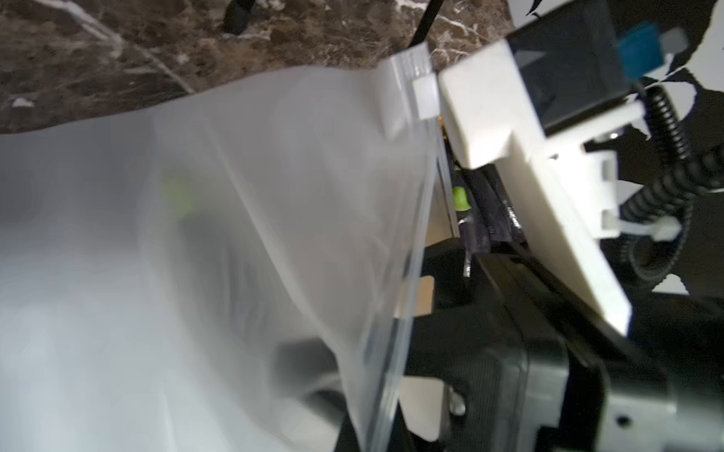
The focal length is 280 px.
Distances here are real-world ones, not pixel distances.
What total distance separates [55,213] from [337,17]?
0.302m

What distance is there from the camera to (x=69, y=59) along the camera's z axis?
19.7 cm

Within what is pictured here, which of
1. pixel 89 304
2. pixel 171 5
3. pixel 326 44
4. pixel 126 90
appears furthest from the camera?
pixel 326 44

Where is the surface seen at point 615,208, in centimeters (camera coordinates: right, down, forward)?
(9.3, -0.6, 10.0)

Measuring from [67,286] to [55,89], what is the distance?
130 millimetres

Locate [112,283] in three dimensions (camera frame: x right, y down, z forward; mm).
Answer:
(-149, 32, 169)

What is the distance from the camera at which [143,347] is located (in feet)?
0.554

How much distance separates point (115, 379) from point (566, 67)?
250mm

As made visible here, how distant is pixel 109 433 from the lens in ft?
0.511

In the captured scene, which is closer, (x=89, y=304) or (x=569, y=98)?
(x=569, y=98)

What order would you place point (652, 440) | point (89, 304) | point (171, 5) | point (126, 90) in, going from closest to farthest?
point (652, 440) < point (89, 304) < point (126, 90) < point (171, 5)

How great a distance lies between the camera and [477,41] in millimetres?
445

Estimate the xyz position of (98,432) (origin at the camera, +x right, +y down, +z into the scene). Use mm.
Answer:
(-142, 105, 154)

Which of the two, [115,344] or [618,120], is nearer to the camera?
[618,120]

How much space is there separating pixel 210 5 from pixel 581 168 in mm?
307

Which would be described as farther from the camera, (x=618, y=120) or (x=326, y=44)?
(x=326, y=44)

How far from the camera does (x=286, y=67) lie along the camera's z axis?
0.276 metres

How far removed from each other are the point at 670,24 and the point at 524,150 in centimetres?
59.0

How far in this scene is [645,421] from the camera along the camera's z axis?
2.55 inches

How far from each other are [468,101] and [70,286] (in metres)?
0.222

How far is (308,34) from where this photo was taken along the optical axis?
0.293 m

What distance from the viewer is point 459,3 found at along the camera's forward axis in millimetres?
433

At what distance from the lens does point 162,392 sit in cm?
16.9
